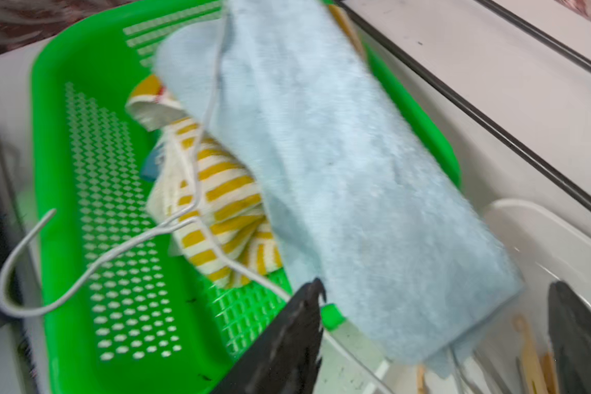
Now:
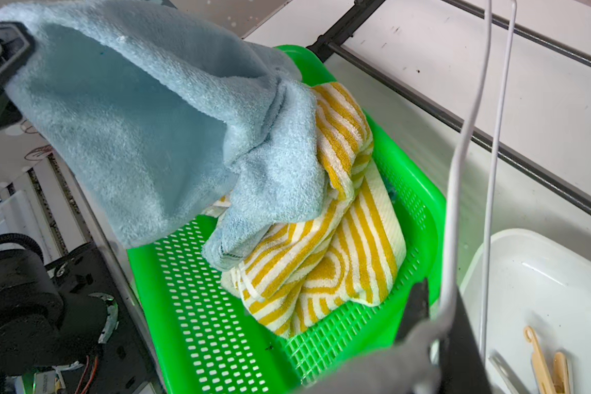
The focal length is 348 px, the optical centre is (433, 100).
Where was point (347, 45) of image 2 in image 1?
[347, 3]
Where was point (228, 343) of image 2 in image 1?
[140, 279]
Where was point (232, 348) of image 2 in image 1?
[145, 287]
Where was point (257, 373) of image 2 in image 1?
[171, 325]
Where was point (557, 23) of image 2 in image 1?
[564, 32]
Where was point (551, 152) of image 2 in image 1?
[551, 145]
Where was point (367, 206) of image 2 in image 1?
hidden
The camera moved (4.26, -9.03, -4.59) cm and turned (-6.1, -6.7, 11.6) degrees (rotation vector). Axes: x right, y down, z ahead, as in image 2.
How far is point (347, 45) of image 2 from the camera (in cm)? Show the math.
Same point in image 1: (347, 3)
Lens distortion: small, but non-square pixels can throw off triangulation
Depth by eye ≈ 60.3 cm
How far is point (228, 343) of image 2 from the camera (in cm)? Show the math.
Same point in image 1: (140, 279)
Lens distortion: small, but non-square pixels can throw off triangulation
Depth by eye ≈ 34.5 cm
